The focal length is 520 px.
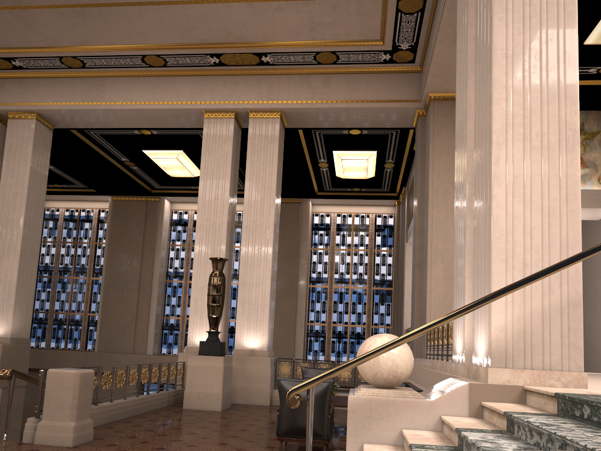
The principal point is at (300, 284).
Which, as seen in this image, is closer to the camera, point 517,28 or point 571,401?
point 571,401

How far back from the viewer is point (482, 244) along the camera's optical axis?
4547mm

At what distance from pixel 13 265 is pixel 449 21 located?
10.2 meters

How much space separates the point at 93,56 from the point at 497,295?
10897 mm

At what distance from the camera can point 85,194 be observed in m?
18.9

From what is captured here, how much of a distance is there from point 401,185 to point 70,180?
1120cm

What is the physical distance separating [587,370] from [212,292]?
39.3 ft

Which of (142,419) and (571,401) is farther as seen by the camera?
(142,419)

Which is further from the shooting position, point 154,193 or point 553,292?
point 154,193

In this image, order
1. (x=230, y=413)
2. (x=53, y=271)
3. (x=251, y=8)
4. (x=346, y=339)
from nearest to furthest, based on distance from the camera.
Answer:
(x=230, y=413)
(x=251, y=8)
(x=346, y=339)
(x=53, y=271)

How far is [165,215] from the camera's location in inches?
742

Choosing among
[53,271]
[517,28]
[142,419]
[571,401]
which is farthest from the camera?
[53,271]

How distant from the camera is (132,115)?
1205 cm

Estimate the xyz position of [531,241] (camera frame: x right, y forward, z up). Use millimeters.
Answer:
(1870, 4186, 350)

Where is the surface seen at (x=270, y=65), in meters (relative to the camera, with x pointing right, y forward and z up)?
(-0.66, 11.23, 4.76)

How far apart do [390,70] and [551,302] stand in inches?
332

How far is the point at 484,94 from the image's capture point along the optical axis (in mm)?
4655

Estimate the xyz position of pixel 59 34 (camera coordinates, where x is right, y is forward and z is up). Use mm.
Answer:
(-4940, 10602, 5134)

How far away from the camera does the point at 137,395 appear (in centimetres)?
841

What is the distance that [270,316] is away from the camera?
11.1 meters

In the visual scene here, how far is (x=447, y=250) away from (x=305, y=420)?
5502 mm

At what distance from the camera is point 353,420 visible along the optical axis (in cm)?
414

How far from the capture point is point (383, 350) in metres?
3.55
